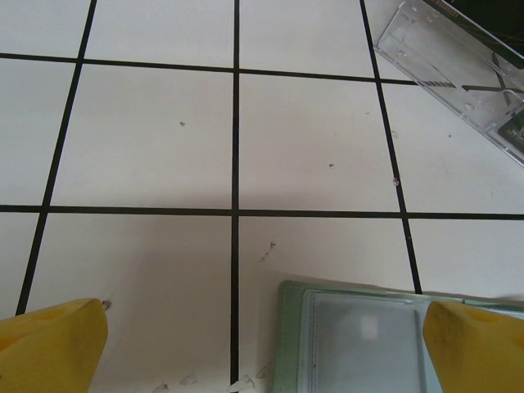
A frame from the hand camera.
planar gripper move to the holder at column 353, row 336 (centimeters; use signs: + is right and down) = +5, +6
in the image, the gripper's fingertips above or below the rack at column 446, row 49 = below
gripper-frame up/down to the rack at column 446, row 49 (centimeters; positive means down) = -7
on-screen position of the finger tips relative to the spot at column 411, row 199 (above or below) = below
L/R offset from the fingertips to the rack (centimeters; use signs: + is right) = +12
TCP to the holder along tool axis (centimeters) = 5
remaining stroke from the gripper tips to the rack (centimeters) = 17
